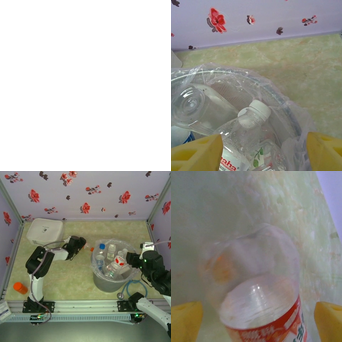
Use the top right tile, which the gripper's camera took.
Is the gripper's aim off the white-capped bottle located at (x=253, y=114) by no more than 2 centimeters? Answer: Nope
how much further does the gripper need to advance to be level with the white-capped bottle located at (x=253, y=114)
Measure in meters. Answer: Roughly 0.084 meters
